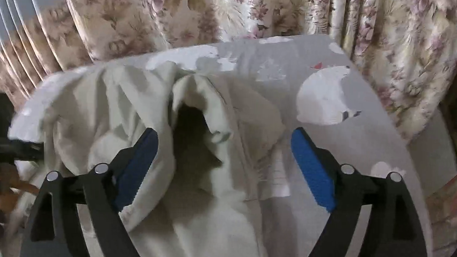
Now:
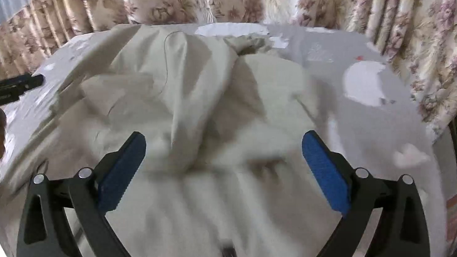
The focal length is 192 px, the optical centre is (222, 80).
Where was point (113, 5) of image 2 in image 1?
[75, 42]
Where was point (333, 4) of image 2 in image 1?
[292, 5]
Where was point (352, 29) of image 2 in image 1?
[313, 31]
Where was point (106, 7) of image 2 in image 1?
[69, 45]
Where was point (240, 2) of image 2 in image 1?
[192, 22]
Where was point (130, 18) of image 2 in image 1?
[90, 55]
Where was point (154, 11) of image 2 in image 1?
[111, 44]
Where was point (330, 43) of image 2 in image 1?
[284, 55]
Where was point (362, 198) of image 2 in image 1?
on the gripper
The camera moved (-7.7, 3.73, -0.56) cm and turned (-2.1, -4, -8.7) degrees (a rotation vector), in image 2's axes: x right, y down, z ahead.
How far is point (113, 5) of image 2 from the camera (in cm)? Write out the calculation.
In image 1: (75, 42)
Lens distortion: too large to triangulate
Depth by eye ≈ 59.2 cm
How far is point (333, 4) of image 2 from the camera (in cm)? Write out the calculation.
In image 1: (292, 5)
Lens distortion: too large to triangulate
Depth by eye ≈ 51.5 cm
